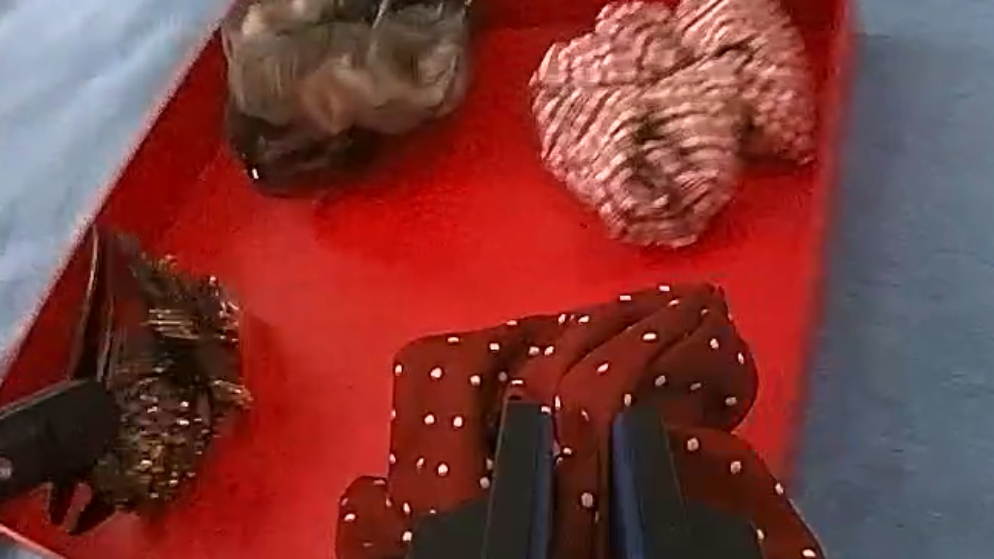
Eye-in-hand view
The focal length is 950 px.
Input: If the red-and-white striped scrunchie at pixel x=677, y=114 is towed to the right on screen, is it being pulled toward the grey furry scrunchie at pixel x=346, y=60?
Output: no
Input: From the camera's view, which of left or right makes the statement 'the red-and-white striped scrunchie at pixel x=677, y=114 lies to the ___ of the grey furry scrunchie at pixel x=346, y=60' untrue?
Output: left
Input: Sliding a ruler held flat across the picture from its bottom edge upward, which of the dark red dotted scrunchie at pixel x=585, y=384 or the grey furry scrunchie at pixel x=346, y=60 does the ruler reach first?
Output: the dark red dotted scrunchie
